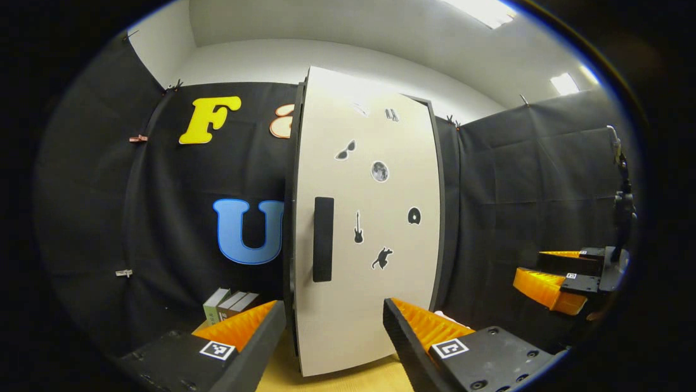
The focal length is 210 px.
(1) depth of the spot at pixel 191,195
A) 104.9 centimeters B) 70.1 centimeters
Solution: B
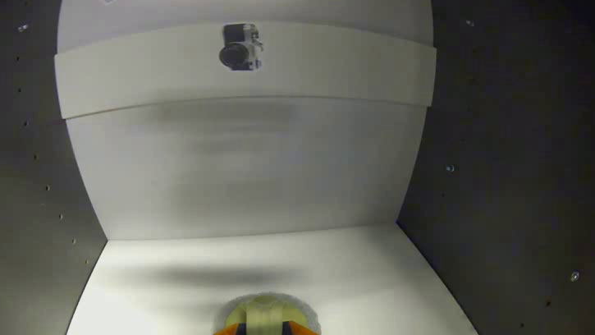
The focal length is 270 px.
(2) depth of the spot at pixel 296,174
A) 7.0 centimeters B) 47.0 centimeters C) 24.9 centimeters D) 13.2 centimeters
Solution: C
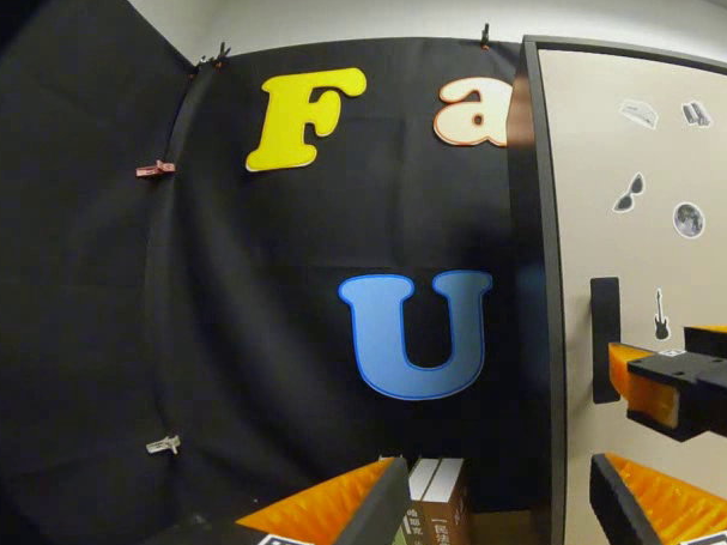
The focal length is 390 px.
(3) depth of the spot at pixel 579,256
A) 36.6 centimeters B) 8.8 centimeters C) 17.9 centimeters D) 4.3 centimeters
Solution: A
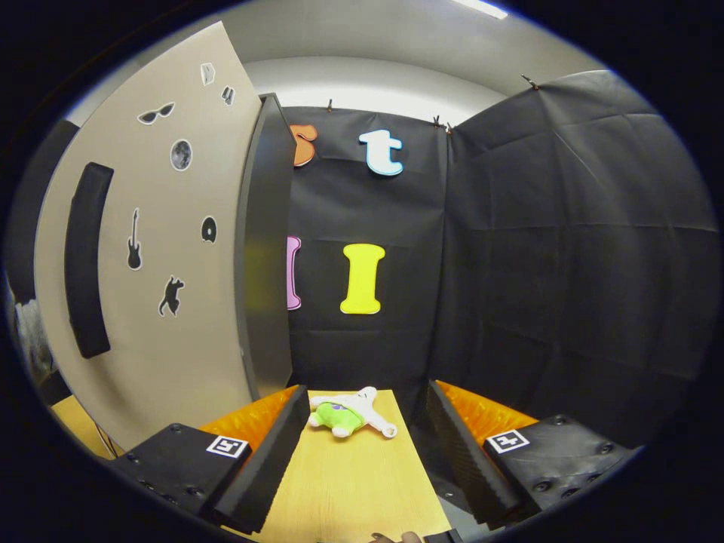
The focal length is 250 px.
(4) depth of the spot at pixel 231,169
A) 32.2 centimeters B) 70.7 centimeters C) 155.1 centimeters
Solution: A
